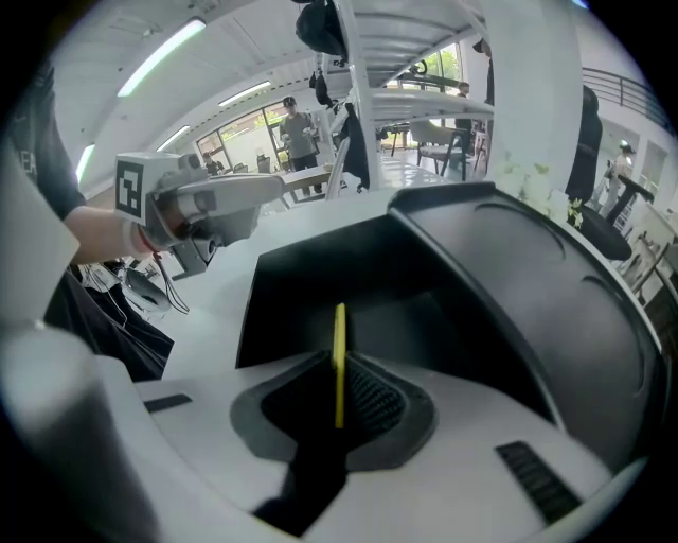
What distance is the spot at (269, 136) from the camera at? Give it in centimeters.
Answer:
About 357.3 cm
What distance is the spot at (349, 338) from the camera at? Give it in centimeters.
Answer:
About 13.8 cm
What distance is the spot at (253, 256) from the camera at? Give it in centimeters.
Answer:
About 26.5 cm
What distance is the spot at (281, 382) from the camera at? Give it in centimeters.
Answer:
About 6.3 cm
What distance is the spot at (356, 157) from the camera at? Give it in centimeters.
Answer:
About 40.5 cm
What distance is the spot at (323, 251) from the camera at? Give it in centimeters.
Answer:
About 13.9 cm
